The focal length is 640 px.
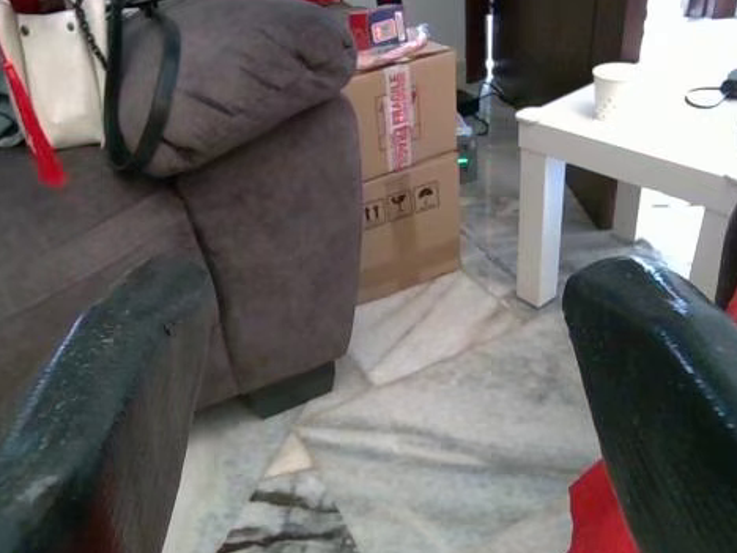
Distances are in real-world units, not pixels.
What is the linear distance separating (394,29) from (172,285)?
3.206 ft

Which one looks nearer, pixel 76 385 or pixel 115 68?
pixel 76 385

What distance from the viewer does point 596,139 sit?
0.859m

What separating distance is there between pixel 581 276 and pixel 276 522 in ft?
2.666

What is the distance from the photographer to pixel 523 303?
3.685ft

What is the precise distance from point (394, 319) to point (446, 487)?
0.343 m

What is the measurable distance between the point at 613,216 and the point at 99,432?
50.42 inches

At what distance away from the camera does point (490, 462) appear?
874mm

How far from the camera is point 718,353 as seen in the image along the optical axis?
69mm

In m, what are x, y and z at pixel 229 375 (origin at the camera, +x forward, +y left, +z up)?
(0.874, 0.192, -0.135)

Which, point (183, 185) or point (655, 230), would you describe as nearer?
point (183, 185)

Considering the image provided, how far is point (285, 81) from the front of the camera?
2.195ft

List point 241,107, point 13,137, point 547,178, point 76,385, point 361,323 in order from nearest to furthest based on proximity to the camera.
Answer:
point 76,385 < point 241,107 < point 13,137 < point 547,178 < point 361,323

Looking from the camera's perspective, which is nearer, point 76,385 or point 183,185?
point 76,385

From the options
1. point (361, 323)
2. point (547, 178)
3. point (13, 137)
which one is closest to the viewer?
point (13, 137)

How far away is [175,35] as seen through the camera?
0.697 m

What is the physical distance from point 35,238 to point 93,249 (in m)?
0.059

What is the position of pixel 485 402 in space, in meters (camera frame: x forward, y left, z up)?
(0.955, -0.171, -0.184)

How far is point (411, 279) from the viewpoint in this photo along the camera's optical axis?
117.2 centimetres

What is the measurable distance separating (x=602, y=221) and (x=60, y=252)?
989 millimetres

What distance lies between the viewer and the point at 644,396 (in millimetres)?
78

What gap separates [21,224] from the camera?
662mm

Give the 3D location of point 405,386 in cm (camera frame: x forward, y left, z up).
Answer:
(99.6, -5.5, -16.9)
